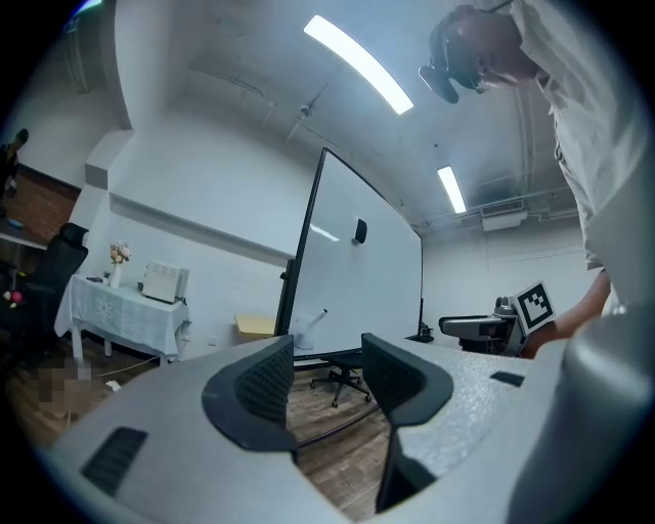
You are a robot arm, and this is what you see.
Query: Guess how far the whiteboard at <358, 288> is from the lens.
Result: About 2.3 ft
Query: Find the difference in distance from the camera, the point at <447, 242> versus the point at <350, 204>.
Result: About 9.1 ft
Query: The point at <320, 398> is further than the point at <454, 330> by how much?
Result: About 3.5 ft
Query: distance from camera to the office chair at <347, 384>?
Result: About 4.8 ft
